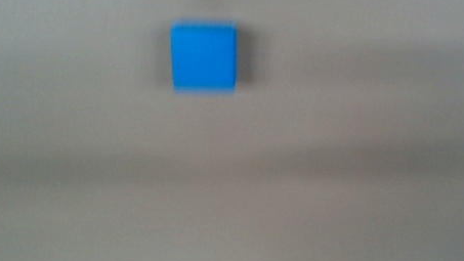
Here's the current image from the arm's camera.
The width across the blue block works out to 1.9 inches.
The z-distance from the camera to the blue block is 11.9 inches.
